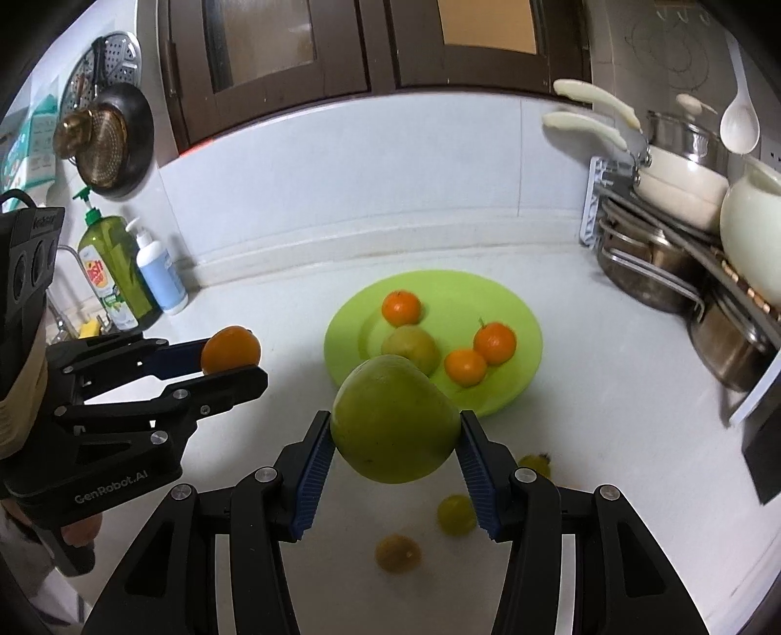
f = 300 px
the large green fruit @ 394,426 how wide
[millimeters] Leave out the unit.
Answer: 46
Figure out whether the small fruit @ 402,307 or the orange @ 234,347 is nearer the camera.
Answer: orange
